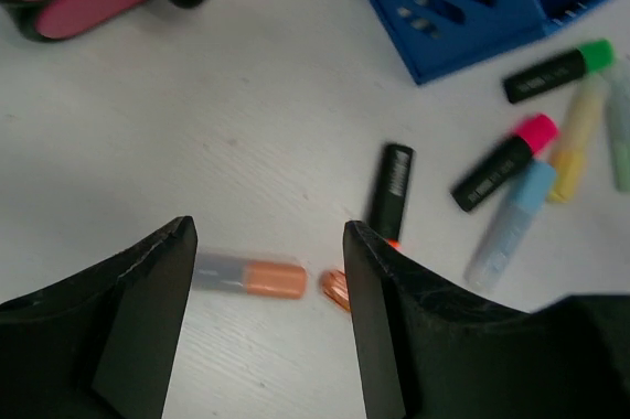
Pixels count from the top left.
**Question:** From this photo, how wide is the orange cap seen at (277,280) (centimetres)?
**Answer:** 2.3 cm

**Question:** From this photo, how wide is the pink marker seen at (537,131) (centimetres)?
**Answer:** 2.7 cm

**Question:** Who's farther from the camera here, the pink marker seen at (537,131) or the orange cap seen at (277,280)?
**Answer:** I think the pink marker.

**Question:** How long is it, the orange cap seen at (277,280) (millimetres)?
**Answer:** around 42 mm

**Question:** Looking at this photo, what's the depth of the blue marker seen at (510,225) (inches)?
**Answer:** The blue marker seen at (510,225) sits about 13.7 in away.

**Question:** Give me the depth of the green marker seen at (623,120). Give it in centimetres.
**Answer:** It's roughly 37.8 cm from the lens.

